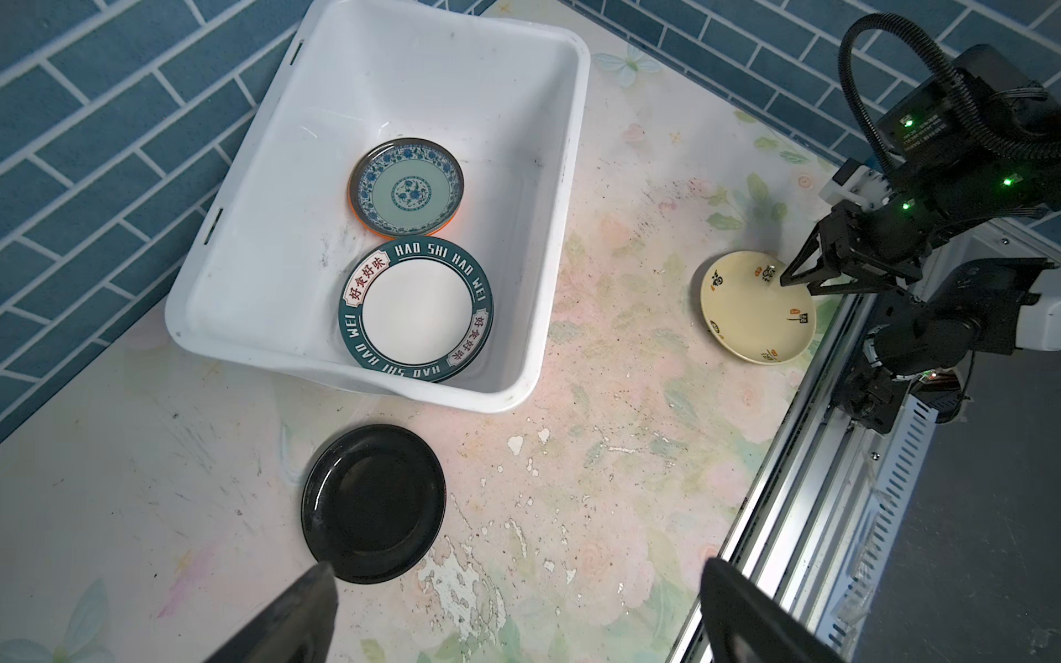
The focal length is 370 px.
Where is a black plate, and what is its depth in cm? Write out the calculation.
Location: (373, 495)
Opposite edges: (321, 455), (426, 551)
Size in the image = sqrt((426 - 321)^2 + (551 - 455)^2) = 142 px
Actual size: about 14.9 cm
Depth = focal length * actual size / size in the image = 370 * 14.9 / 142 = 38.8 cm
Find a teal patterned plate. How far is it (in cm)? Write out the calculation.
Location: (406, 180)
Opposite edges: (348, 192), (463, 182)
Size in the image = sqrt((463 - 348)^2 + (192 - 182)^2) = 115 px
Actual size: about 14.8 cm
Depth = focal length * actual size / size in the image = 370 * 14.8 / 115 = 47.6 cm
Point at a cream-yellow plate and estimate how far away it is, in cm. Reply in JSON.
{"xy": [757, 314], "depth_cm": 49.6}
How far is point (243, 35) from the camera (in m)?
0.390
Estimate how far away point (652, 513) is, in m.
0.420
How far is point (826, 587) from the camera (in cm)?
40.7
